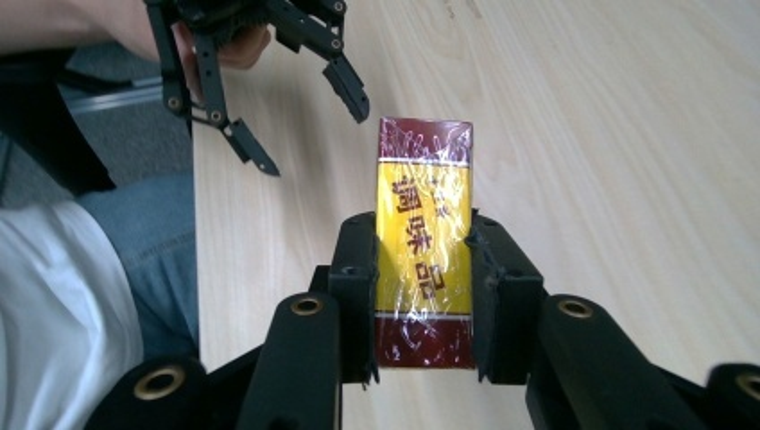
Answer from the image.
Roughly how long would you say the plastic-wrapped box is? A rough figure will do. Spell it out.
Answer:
Six centimetres
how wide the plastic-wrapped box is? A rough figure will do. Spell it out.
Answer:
Two centimetres
